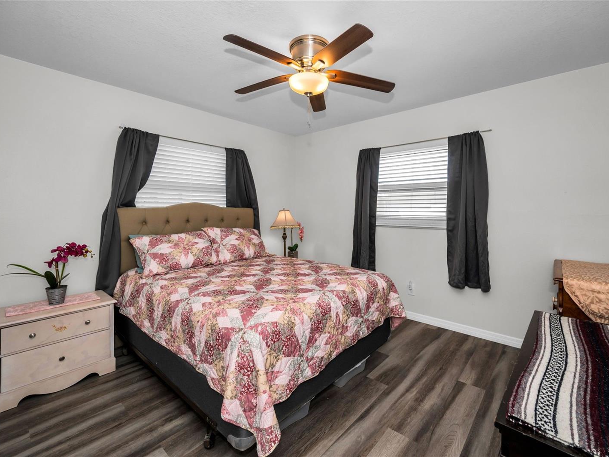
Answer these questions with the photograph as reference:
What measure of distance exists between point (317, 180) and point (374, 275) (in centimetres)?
225

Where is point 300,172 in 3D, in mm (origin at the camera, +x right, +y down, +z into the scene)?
(-56, -900, 4665)

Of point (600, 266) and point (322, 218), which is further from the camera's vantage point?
point (322, 218)

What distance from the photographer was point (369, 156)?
12.2 feet

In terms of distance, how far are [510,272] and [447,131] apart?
5.28 feet

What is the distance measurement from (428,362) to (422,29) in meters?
2.60

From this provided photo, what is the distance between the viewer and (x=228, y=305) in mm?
1738

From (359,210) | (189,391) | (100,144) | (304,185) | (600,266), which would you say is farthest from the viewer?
(304,185)

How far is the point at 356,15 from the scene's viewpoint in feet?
5.86

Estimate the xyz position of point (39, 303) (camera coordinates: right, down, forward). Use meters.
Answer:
(-2.08, 0.59, 2.34)

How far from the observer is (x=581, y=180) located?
2459mm

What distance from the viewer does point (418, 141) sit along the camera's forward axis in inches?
134

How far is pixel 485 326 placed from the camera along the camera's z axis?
9.87 feet

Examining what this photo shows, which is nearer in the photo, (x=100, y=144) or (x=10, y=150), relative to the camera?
(x=10, y=150)

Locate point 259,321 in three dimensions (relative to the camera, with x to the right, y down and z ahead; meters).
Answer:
(-0.24, 0.49, 1.54)

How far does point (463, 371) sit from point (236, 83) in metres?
3.25

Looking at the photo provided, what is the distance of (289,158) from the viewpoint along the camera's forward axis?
4657 mm

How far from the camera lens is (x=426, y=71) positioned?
2.52 metres

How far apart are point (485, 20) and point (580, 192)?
1717 millimetres

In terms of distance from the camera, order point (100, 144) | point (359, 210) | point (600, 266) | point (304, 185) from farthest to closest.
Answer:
point (304, 185)
point (359, 210)
point (100, 144)
point (600, 266)

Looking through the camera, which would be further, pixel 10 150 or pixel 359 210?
pixel 359 210

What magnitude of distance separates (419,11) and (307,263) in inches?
87.6

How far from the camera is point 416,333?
3.15 m
